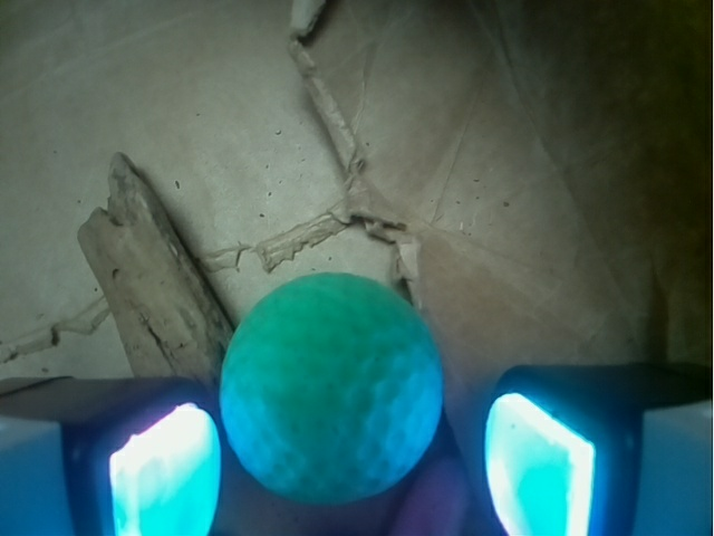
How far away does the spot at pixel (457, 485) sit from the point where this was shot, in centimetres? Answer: 7.7 centimetres
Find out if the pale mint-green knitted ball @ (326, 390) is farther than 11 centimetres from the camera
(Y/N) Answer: N
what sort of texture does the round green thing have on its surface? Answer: small dimples all over
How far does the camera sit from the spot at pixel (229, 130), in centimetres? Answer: 8.8 centimetres
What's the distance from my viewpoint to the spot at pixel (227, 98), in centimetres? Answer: 8.8 centimetres
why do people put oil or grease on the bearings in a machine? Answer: it cuts down friction and wear so the parts turn smoothly.
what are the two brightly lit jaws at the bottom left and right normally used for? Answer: gripping and picking things up
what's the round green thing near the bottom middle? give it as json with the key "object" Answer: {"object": "ball"}
